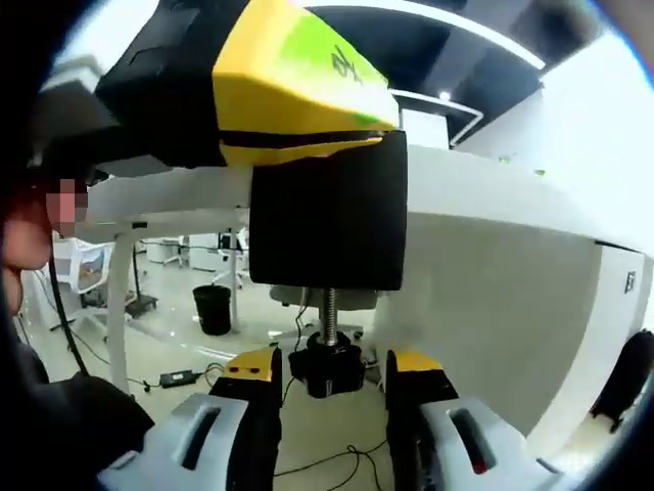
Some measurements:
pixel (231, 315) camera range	125 centimeters
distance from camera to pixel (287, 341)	115 centimeters
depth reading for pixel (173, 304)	136 centimeters
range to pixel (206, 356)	87 centimeters
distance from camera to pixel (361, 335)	128 centimeters
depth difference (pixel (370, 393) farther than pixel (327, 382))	69 centimeters
